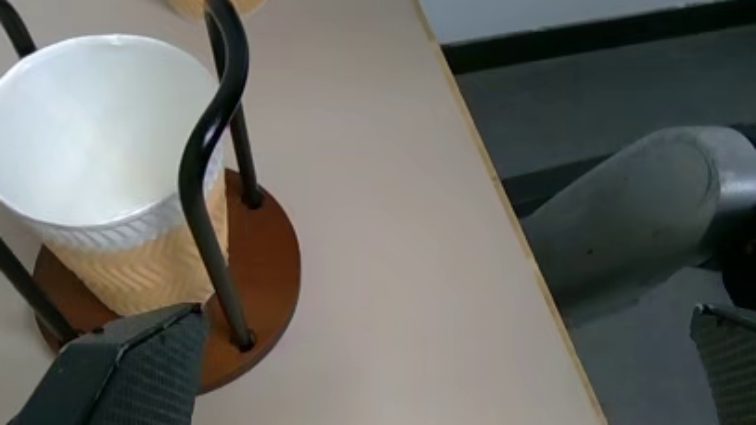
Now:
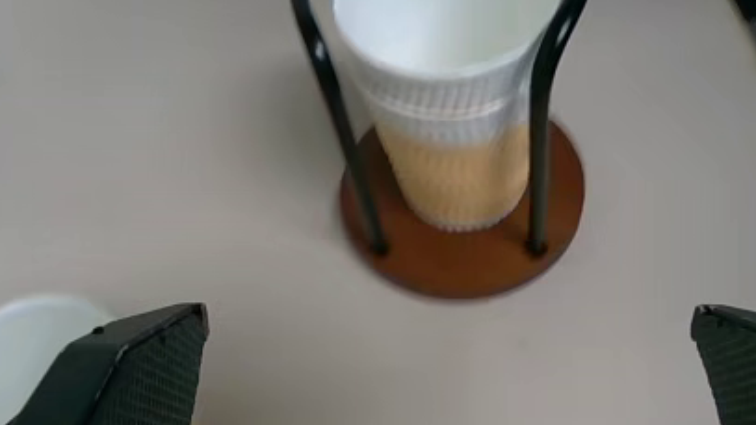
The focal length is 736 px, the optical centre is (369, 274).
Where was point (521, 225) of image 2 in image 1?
[236, 310]
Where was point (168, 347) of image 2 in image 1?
on the gripper
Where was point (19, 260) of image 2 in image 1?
out of view
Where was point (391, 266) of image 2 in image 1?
hidden
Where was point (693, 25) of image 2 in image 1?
[418, 94]
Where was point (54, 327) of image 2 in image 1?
out of view
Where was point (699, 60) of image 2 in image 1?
[422, 130]
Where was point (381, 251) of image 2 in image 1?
hidden
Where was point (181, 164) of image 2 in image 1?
out of view
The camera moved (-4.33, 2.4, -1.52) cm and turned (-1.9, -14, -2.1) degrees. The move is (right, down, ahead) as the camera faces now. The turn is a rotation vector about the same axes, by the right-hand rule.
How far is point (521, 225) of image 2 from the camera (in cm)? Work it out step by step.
Same point in image 1: (236, 310)
Lens distortion: small
Without the rotation = (236, 310) rotated by (1.9, 14, 2.1) degrees = (417, 284)
Shift in x = 417 - 521 = -104 px
Pixels from centre = 417 - 369 = 48 px
Depth = (focal length * move right - pixels from centre * move ahead) / shift = (736 * (-4.33) - 48 * (-1.52)) / (-104) = (-3186.88 - (-72.96)) / (-104) = -3113.92 / (-104) = 29.9 cm
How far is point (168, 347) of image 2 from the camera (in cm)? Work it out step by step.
Same point in image 1: it moves with the camera, so can't triangulate
Depth: about 8.9 cm
